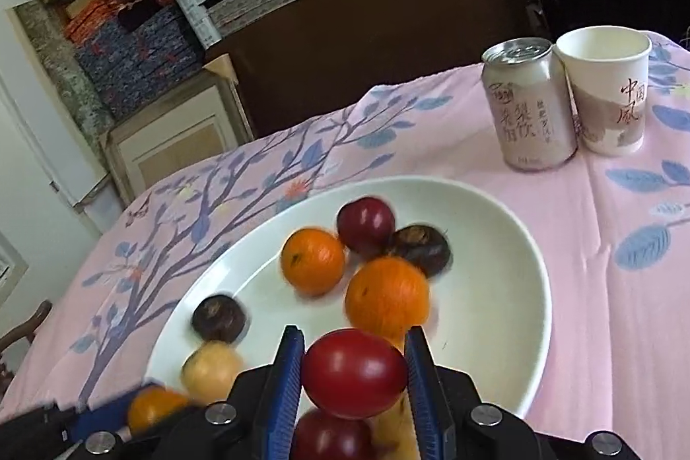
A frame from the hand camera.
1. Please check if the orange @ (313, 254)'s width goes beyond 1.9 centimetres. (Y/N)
Y.
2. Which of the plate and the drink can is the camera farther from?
The drink can.
